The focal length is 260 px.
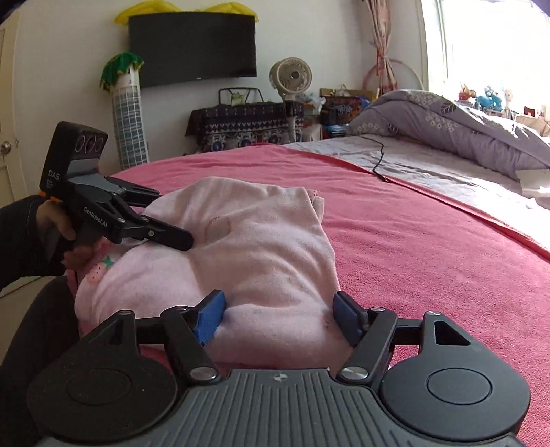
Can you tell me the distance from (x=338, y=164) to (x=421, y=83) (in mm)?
2190

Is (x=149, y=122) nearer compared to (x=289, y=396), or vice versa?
(x=289, y=396)

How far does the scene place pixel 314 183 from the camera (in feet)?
1.45

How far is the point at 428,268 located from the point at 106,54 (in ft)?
5.72

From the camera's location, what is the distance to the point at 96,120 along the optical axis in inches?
43.21

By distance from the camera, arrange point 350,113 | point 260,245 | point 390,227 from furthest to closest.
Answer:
1. point 350,113
2. point 390,227
3. point 260,245

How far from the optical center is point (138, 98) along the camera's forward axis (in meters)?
1.07

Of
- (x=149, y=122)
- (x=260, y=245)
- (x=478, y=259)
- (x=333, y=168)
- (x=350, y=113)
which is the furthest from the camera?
(x=350, y=113)

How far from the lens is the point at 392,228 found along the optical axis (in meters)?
0.29

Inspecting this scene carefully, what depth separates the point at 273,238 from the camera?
6.88 inches

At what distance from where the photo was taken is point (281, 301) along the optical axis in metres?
0.14

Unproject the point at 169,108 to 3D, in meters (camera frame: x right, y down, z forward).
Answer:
(-0.710, -0.827, 1.390)

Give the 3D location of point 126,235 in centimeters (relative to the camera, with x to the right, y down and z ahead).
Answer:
(-12.7, -0.2, 18.6)

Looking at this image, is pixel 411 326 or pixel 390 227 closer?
pixel 411 326

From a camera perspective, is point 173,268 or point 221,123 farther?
point 221,123

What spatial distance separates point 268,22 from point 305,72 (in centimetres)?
66.0

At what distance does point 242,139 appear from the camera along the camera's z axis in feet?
5.05

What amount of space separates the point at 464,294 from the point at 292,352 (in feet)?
0.58

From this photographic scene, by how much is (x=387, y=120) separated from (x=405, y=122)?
93 mm

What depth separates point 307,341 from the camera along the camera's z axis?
11.4cm

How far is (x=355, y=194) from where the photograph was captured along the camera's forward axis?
396 mm

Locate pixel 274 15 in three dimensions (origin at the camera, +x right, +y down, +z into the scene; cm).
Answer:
(-4.8, -174.9, 146.8)

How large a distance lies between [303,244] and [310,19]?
2445 mm
